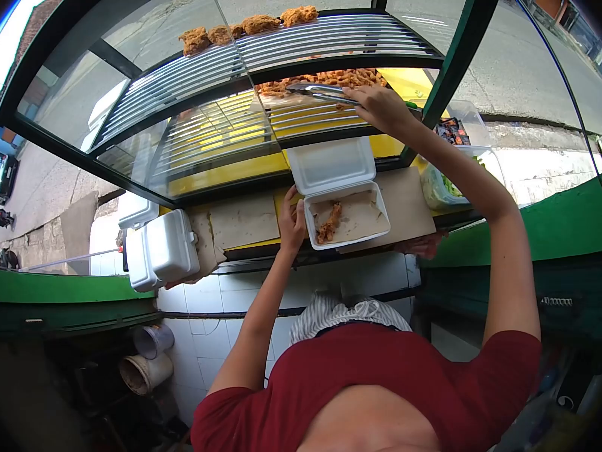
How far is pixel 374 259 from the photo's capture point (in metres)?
1.282

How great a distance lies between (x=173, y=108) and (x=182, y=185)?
0.354 m

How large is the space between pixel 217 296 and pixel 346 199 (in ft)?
4.097

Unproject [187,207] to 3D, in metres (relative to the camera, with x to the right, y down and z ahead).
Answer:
(-0.328, -0.053, 0.613)

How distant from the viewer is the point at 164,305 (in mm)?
1492

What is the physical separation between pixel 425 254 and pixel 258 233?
0.579 metres

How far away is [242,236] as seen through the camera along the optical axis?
1.899ft

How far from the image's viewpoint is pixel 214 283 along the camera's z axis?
57.25 inches

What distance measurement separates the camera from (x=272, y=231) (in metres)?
0.568

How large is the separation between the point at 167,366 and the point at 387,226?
1.823m

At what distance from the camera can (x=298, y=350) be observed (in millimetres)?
272

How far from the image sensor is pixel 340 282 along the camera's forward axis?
135.8cm

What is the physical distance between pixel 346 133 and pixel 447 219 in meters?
0.413

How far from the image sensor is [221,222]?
0.598m

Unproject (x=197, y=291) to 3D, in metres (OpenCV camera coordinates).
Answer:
(-0.719, 0.458, 1.456)

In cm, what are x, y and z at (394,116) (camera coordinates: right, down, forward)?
(14.2, -16.3, 29.9)

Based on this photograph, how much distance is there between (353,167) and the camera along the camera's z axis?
1.763 feet

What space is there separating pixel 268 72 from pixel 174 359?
1.936 metres
